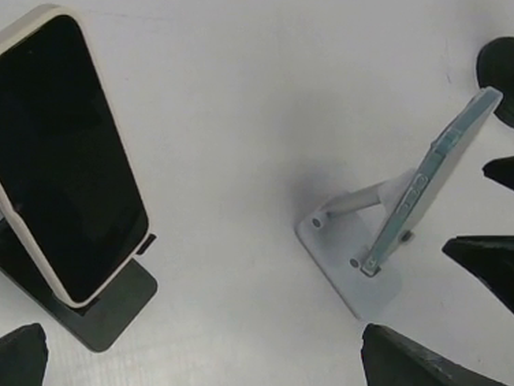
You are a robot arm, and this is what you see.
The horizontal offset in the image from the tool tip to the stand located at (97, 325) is 7.6 centimetres left.
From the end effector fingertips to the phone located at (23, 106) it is 13.9 centimetres.
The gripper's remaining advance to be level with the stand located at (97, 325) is 13.1 centimetres.
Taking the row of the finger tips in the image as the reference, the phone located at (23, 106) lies above it.
